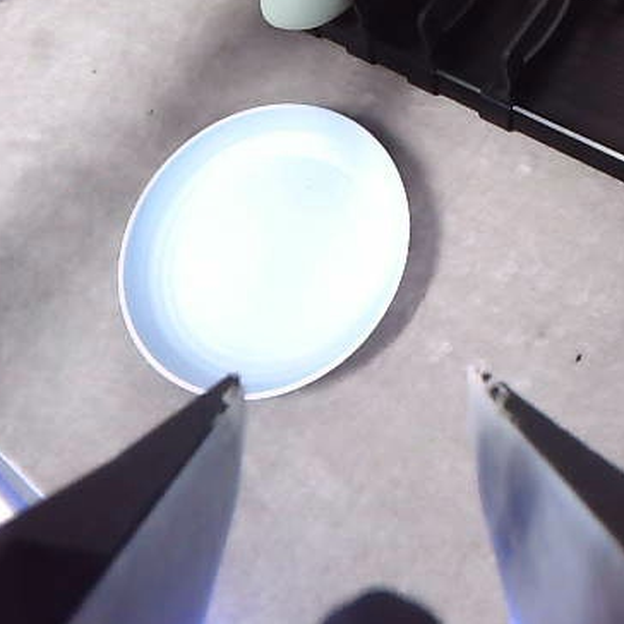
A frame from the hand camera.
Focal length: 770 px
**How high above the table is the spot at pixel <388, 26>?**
0.024 meters

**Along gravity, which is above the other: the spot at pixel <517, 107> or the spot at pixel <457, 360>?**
the spot at pixel <517, 107>

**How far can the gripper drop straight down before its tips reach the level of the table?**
0.311 meters

